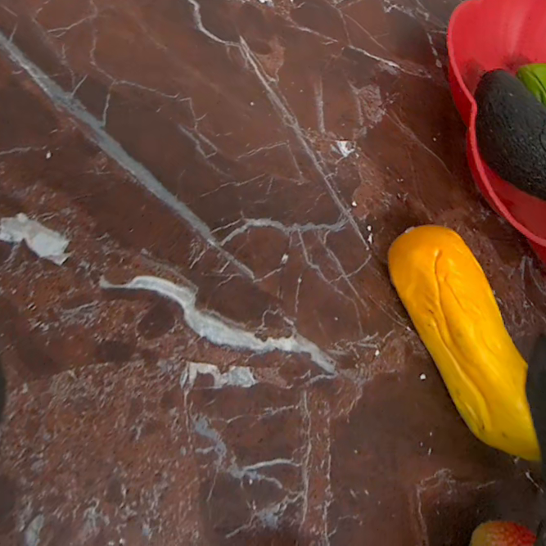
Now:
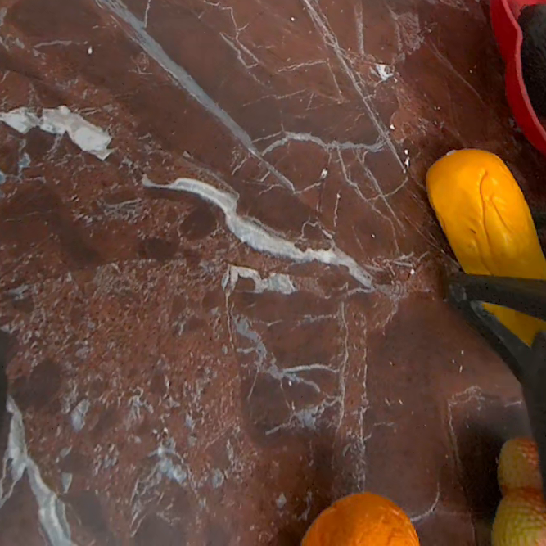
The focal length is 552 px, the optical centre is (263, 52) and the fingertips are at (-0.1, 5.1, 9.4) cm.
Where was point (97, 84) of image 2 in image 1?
[54, 188]
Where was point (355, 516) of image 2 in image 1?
out of view
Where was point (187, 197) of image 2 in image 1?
[145, 295]
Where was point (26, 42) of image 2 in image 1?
out of view
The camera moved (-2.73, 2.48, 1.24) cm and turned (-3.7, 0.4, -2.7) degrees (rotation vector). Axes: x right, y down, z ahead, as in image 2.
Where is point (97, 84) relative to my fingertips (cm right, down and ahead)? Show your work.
In image 1: (54, 188)
Lens distortion: small, but non-square pixels can throw off triangulation
Depth by eye ≈ 25.2 cm
Right of the camera = (x - centre x) · depth / focal length = (97 - 263) · 25.2 / 552 = -7.6 cm
Down from the camera = (y - centre y) · depth / focal length = (84 - 52) · 25.2 / 552 = 1.5 cm
From the fingertips = (right, down, depth) - fingertips = (-7.6, 1.5, 25.2) - (-0.1, 5.1, 9.4) = (-7.5, -3.6, 15.8) cm
Would closing now pinch that exact spot? no
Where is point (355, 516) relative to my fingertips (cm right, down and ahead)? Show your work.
In image 1: out of view, so can't triangulate
Depth by eye ≈ 20.4 cm
Right of the camera ≈ 3.4 cm
Down from the camera ≈ 16.1 cm
From the fingertips = (right, down, depth) - fingertips = (3.4, 16.1, 20.4) - (-0.1, 5.1, 9.4) = (3.5, 11.0, 11.0) cm
Would closing now pinch that exact spot? no
